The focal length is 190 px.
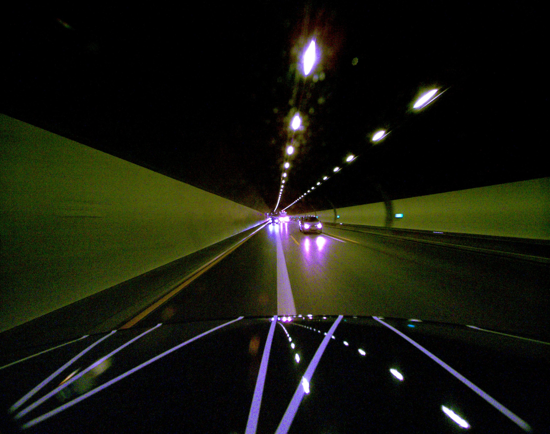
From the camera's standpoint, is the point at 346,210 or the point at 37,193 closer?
the point at 37,193

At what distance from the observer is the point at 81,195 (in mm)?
3915

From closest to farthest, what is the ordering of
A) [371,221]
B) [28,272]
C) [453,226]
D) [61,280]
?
[28,272], [61,280], [453,226], [371,221]

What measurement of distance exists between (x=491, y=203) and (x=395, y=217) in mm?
9531

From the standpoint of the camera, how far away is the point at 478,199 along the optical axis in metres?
12.3

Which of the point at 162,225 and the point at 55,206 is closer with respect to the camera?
the point at 55,206

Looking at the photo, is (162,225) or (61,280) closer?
(61,280)

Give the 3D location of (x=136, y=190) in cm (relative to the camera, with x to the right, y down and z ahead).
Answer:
(-390, -79, 538)

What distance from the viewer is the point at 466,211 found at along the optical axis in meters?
13.1

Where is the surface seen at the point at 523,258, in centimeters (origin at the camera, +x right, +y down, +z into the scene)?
(735, 118, 574)

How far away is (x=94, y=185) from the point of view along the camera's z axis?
417 centimetres

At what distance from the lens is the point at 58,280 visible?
336cm

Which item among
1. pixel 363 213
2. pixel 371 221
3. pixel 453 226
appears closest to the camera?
pixel 453 226

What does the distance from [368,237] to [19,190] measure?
1416cm

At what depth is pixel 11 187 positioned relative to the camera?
9.50ft

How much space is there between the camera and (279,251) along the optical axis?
9.17 metres

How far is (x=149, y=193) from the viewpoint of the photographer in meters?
5.94

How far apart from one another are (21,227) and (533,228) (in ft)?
59.2

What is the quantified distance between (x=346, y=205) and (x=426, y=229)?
61.8 ft

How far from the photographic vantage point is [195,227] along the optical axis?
924cm

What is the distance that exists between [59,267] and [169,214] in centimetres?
384

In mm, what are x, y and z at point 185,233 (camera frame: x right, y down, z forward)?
(-3862, 598, 8252)

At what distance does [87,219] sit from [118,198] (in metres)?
0.94
